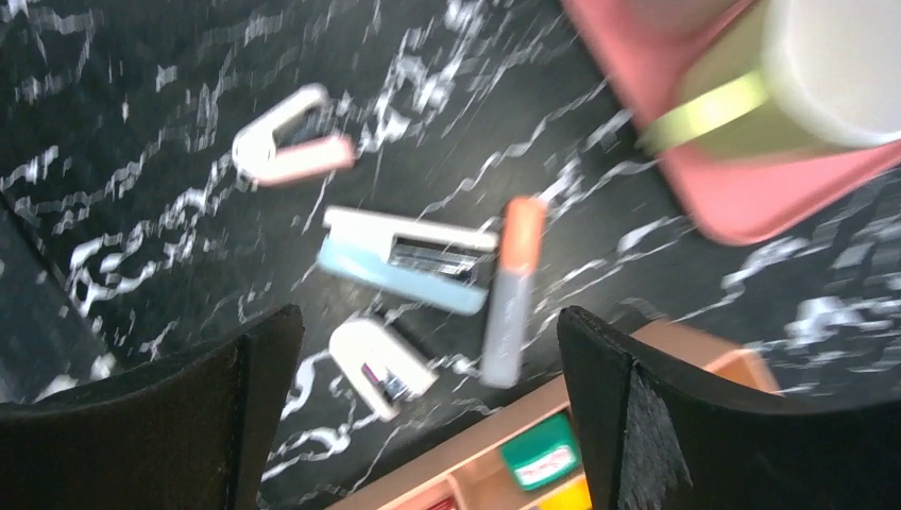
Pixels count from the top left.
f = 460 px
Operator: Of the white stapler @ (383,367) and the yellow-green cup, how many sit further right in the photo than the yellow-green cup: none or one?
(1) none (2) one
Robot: 1
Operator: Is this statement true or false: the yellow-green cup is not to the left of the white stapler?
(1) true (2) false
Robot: 1
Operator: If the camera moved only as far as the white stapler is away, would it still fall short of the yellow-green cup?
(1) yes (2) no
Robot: 2
